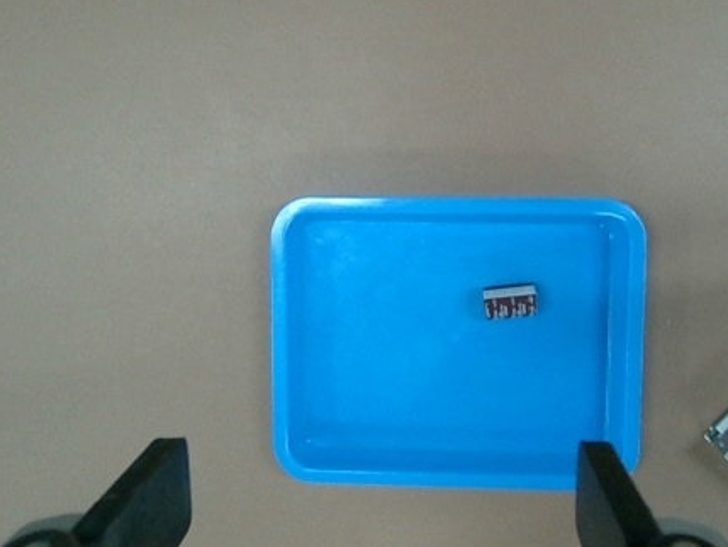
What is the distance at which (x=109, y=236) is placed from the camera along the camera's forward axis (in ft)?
2.133

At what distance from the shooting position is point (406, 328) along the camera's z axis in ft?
2.038

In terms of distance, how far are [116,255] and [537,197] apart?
15.86 inches

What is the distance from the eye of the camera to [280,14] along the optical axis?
601mm

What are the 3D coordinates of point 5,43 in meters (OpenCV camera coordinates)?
(-0.338, -0.219, 0.639)

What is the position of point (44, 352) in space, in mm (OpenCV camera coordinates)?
(-308, 75, 674)

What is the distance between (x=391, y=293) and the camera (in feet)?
2.030

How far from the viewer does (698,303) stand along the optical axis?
584mm

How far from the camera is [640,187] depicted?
0.578 metres

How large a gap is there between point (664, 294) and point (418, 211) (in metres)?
0.241

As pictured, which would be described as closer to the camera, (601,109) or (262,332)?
(601,109)

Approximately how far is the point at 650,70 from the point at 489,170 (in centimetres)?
17.1

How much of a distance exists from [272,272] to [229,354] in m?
0.099

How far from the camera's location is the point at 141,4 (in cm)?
61.7

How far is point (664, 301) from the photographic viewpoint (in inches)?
23.15

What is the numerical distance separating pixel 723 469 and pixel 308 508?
1.305 ft

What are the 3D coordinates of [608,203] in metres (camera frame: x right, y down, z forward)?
(0.213, -0.061, 0.554)

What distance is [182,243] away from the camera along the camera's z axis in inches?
25.26

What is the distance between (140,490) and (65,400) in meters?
0.603

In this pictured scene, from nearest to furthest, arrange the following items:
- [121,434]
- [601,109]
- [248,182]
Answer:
[601,109]
[248,182]
[121,434]

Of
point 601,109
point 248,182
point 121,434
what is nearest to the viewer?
point 601,109

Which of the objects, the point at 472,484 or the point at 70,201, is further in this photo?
the point at 70,201

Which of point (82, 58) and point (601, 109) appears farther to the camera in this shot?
point (82, 58)
